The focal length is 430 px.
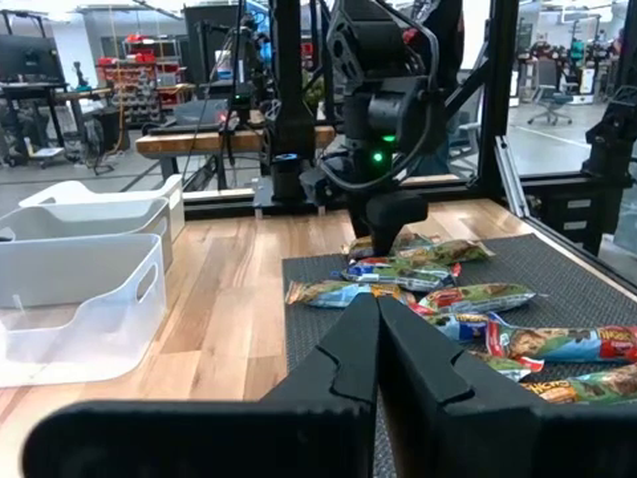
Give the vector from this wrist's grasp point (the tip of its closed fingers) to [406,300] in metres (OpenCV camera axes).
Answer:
(0.074, 0.043, 0.326)

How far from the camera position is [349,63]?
0.453 meters

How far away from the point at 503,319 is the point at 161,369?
1.050ft

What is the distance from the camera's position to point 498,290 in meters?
0.424

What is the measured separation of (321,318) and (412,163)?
184 mm

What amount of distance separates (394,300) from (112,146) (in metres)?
4.734

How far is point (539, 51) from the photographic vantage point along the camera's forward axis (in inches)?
163.85

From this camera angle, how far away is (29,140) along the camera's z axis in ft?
14.565

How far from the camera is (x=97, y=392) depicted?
36.4 centimetres

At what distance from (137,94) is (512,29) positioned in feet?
13.038

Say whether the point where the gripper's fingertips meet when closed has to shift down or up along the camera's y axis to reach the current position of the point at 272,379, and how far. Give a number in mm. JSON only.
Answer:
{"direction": "down", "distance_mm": 97}

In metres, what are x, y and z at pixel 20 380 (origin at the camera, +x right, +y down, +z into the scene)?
(-0.255, 0.122, 0.380)

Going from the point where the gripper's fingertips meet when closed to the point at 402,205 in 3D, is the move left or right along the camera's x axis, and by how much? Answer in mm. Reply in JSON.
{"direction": "right", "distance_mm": 75}

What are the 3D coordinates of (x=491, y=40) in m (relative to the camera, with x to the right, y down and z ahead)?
(0.281, -0.322, 0.681)

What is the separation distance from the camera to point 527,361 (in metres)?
0.322

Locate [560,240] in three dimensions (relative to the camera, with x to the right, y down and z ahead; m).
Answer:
(0.335, 0.003, 0.574)

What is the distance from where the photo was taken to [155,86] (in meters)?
3.916

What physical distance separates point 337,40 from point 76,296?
1.320 feet

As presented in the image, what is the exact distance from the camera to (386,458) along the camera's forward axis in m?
0.261

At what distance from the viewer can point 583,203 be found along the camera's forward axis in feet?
2.584

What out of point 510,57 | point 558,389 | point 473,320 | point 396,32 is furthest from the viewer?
point 510,57

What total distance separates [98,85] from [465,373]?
4.737 m

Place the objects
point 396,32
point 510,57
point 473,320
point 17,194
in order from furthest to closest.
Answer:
point 17,194
point 510,57
point 396,32
point 473,320

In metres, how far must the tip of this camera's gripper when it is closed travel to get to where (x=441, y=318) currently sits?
0.290

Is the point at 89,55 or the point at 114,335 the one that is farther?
the point at 89,55

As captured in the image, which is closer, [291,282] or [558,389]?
[558,389]

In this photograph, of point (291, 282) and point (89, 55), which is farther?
point (89, 55)
